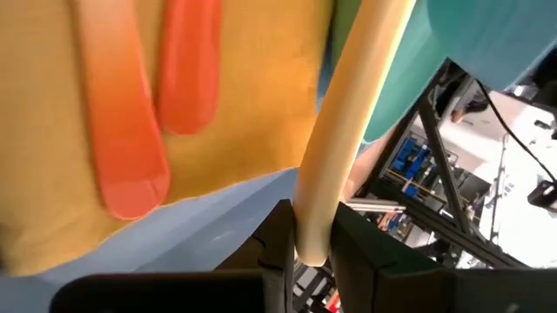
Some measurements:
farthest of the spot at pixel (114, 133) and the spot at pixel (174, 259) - the spot at pixel (174, 259)
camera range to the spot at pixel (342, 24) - 12cm
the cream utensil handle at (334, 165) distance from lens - 8cm
